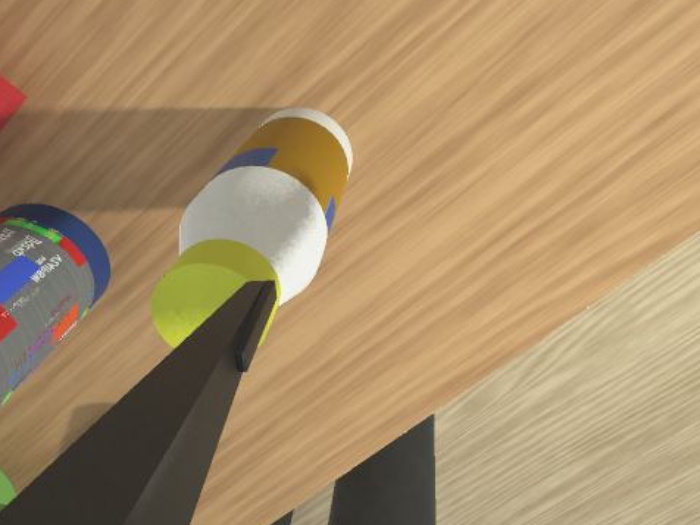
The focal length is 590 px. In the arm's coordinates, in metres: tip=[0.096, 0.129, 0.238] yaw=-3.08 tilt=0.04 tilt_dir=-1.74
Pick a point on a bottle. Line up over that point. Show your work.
Bottle: pixel (256, 221)
Spot straight below the gripper: (471, 117)
Error right in the image ≈ -0.067 m
Error up in the image ≈ -0.003 m
Image right, in the arm's axes = (cos(yaw), sin(yaw)) = (cos(-3.08), sin(-3.08)) = (-0.998, -0.062)
Image up, in the arm's axes = (-sin(yaw), cos(yaw)) = (0.062, -0.998)
Move = error right · image right + error up · image up = -0.067 · (-0.998, -0.062) + (-0.003) · (0.062, -0.998) = (0.067, 0.007) m
Target = tip + move = (0.096, 0.129) + (0.067, 0.007) = (0.163, 0.136) m
Length of the move = √(0.067² + 0.007²) = 0.067 m
Already lined up (within 0.02 m)? 0.067 ≥ 0.02, so no
